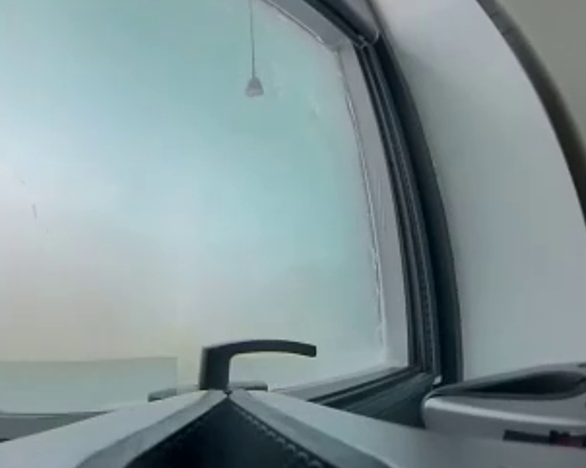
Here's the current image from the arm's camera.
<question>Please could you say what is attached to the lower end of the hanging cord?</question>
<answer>A small, grey, bell-shaped pull is on the lower end of the cord.</answer>
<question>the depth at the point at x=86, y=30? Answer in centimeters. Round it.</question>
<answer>Seen from the camera, the point at x=86, y=30 lies at a depth of 24 cm.</answer>
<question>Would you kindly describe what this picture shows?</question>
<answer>It shows a close view of a frosted window with a dark handle and frame, a small pull hanging on a cord, and pale and dark objects along the bottom edge.</answer>
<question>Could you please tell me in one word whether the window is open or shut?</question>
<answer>Shut</answer>
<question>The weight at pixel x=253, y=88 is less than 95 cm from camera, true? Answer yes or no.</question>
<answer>Yes.</answer>
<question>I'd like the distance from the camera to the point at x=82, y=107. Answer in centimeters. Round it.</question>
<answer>Along the camera's viewing axis, the point at x=82, y=107 is 22 cm out.</answer>
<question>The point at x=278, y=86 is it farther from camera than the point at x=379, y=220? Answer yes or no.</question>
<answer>No.</answer>
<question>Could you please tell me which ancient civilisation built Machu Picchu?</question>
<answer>Machu Picchu was built by the Inca civilisation in the fifteenth century.</answer>
